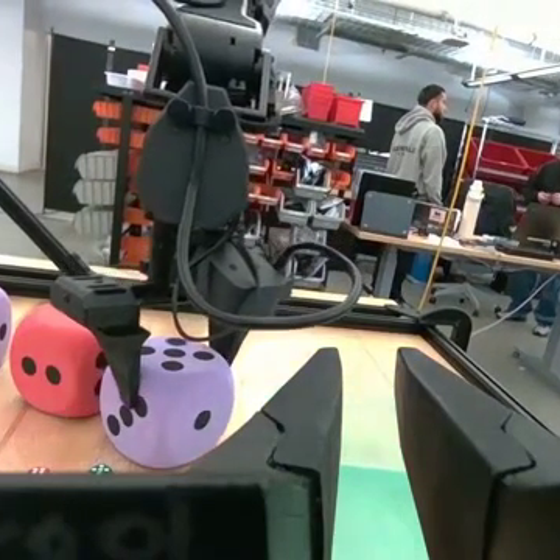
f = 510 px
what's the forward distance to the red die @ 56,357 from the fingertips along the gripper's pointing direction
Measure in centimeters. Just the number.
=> 27.4
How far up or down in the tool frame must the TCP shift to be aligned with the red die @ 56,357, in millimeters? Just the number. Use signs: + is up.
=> -147
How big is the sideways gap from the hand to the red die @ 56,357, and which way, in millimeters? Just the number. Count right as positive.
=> -226
